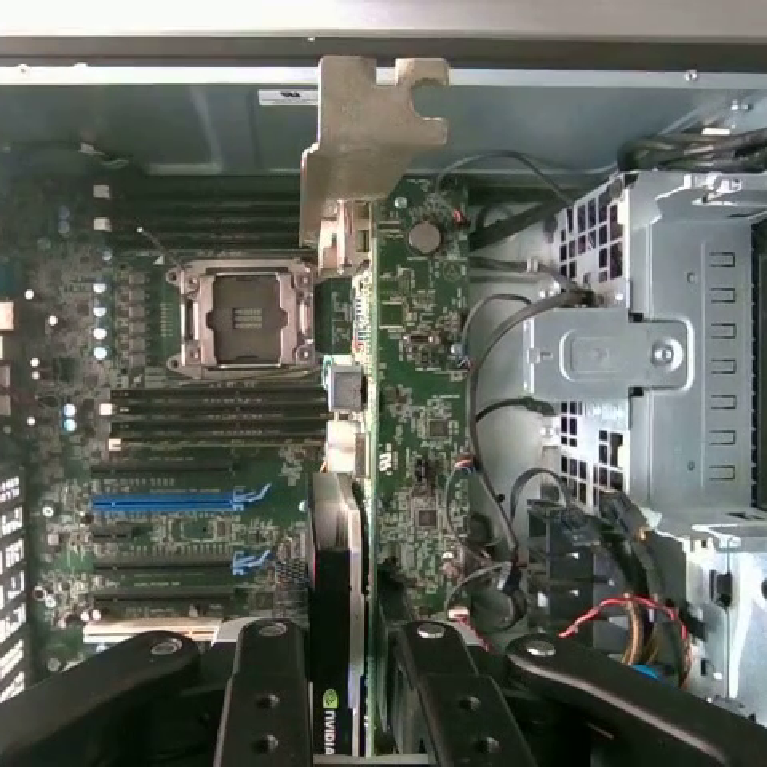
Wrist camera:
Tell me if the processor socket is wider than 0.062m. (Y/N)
Y

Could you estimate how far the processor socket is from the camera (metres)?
Approximately 0.401m.

